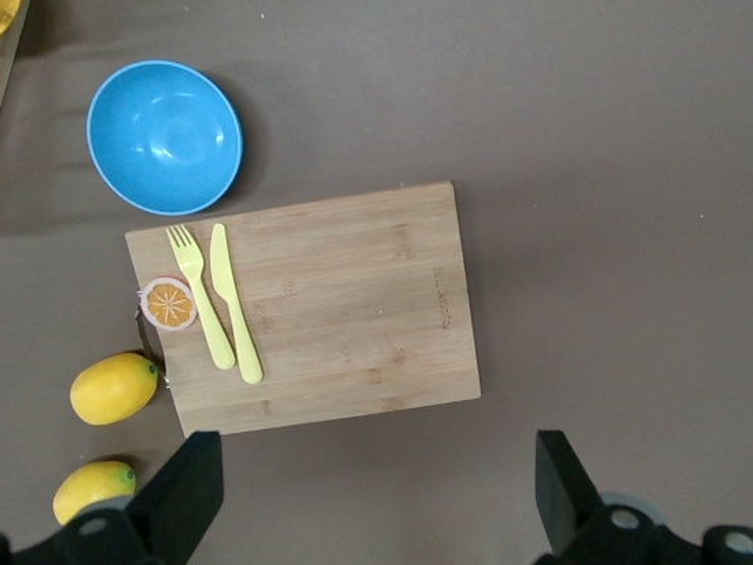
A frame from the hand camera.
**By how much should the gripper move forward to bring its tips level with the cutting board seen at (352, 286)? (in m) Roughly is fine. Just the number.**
0.38

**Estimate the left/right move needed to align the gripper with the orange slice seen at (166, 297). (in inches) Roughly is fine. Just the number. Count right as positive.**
-9

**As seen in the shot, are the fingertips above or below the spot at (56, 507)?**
Above

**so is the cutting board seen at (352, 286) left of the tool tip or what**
Yes

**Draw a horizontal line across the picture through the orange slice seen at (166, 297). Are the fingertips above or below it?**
Below

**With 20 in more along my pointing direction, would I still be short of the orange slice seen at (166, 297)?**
No

